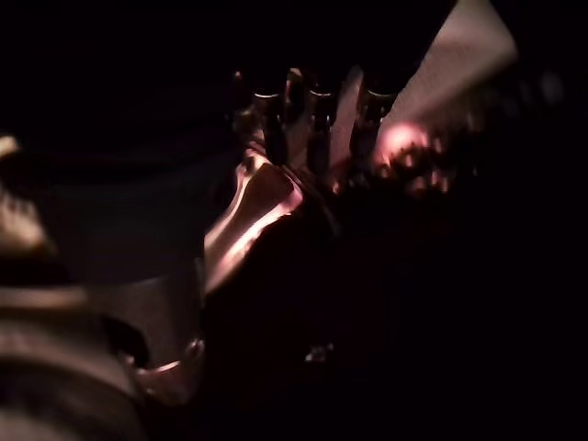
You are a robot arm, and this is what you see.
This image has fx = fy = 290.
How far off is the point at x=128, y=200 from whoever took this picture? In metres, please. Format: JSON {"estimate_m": 0.061}
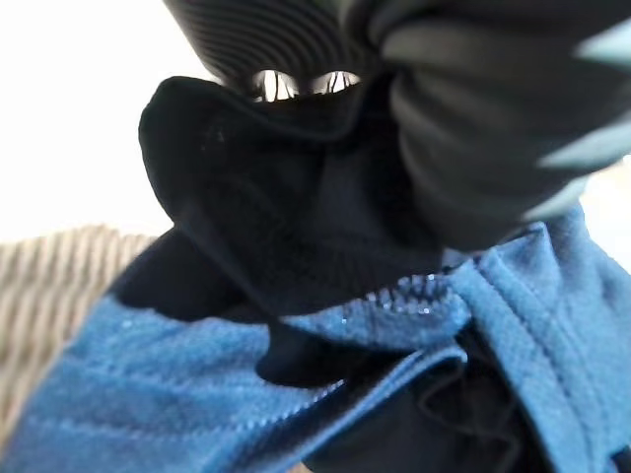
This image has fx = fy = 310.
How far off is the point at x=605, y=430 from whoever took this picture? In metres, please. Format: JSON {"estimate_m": 0.067}
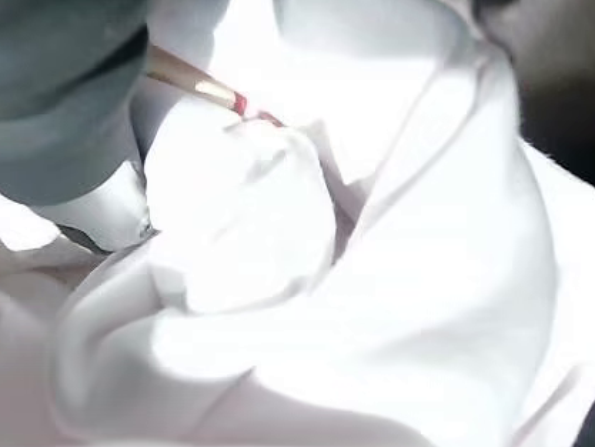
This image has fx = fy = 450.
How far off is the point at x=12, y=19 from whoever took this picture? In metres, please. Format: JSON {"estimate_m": 0.063}
